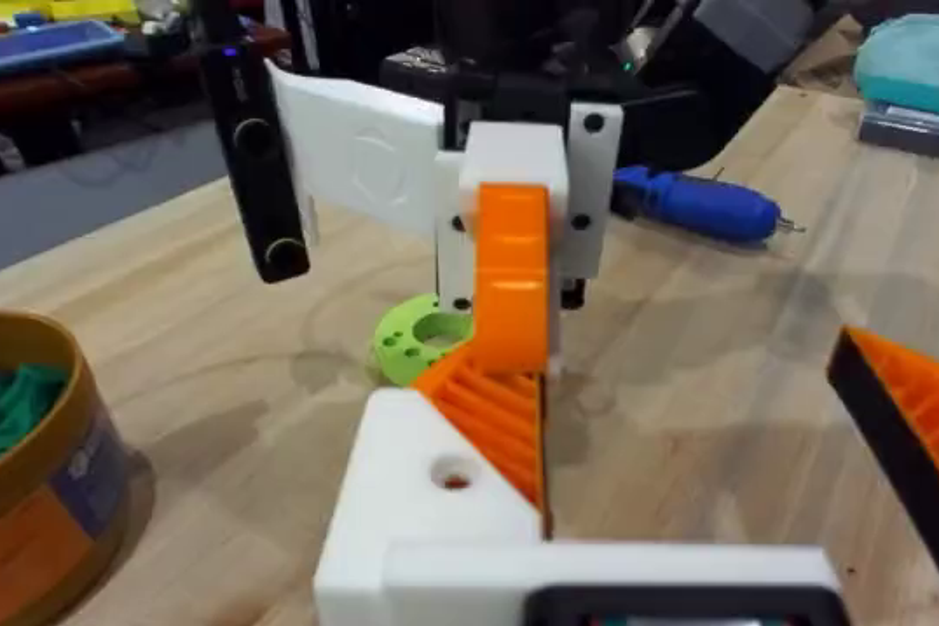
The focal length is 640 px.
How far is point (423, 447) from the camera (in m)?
0.132
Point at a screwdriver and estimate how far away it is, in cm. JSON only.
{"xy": [714, 208], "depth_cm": 54.0}
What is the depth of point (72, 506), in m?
0.271
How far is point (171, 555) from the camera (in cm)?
31.4
